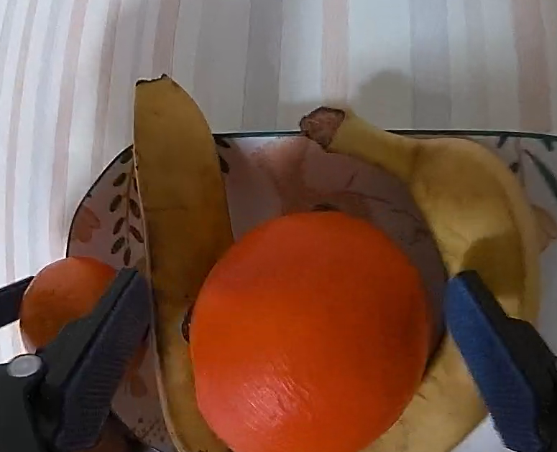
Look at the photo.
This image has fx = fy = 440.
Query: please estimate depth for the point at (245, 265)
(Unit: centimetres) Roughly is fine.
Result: 13 cm
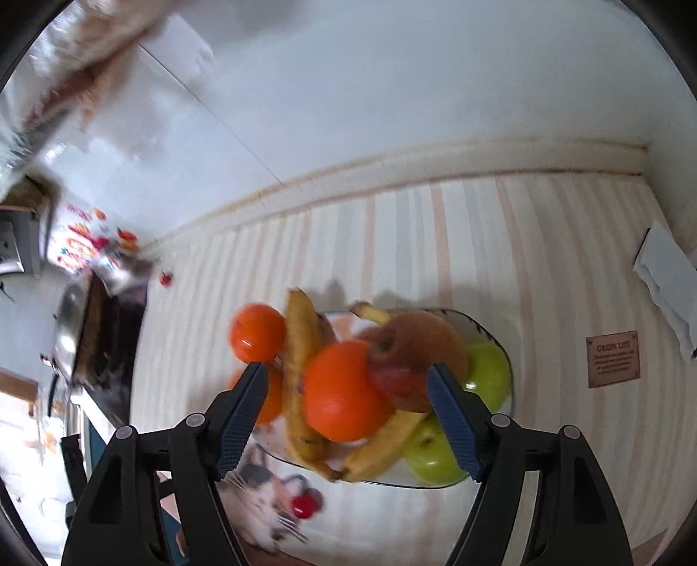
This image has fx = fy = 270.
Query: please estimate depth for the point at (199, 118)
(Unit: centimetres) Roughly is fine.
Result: 22 cm
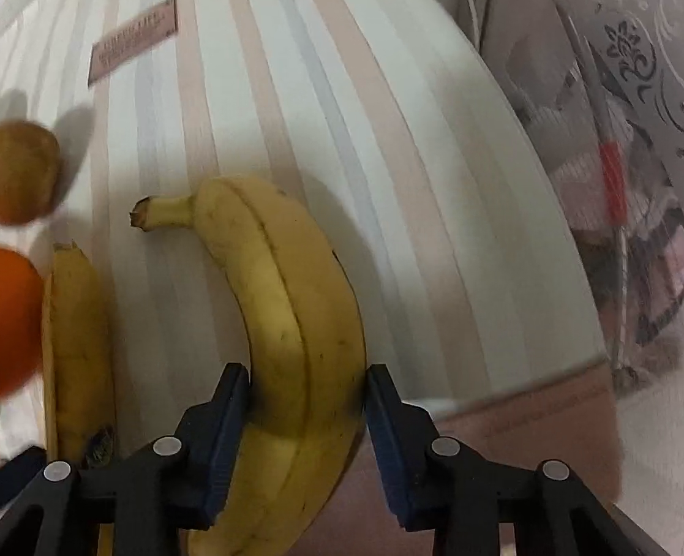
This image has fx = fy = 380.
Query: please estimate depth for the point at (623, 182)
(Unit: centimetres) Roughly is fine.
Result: 31 cm
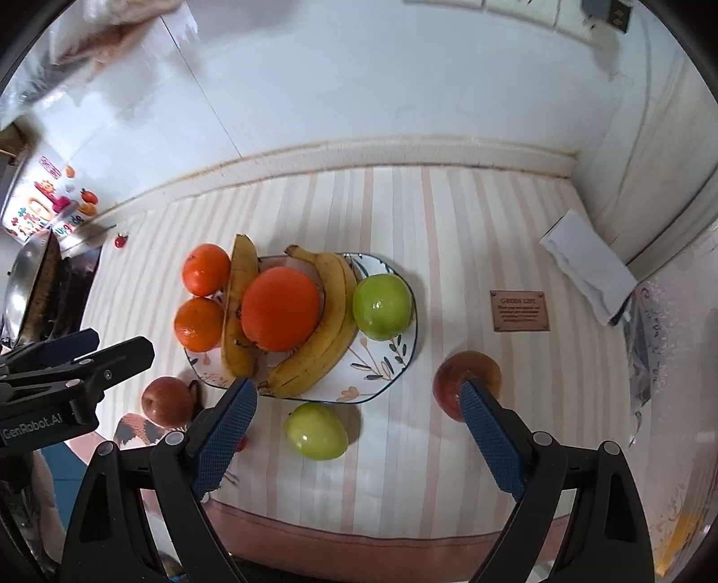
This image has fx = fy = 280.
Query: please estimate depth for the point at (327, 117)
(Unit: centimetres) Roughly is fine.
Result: 32 cm
